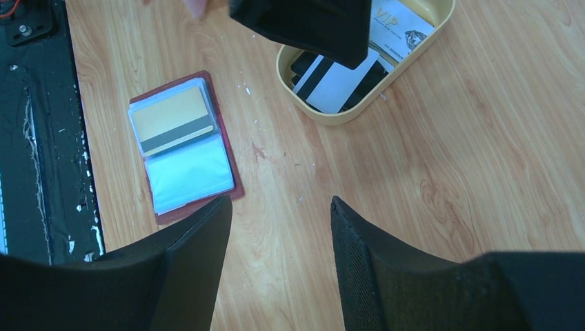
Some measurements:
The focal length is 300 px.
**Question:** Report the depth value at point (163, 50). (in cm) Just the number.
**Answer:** 37

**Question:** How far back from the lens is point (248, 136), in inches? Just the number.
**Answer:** 13

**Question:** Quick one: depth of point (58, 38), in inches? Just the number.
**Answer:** 16

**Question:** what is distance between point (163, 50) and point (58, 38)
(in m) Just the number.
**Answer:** 0.16

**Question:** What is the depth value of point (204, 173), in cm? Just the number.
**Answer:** 32

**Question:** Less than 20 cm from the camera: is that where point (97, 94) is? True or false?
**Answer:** false

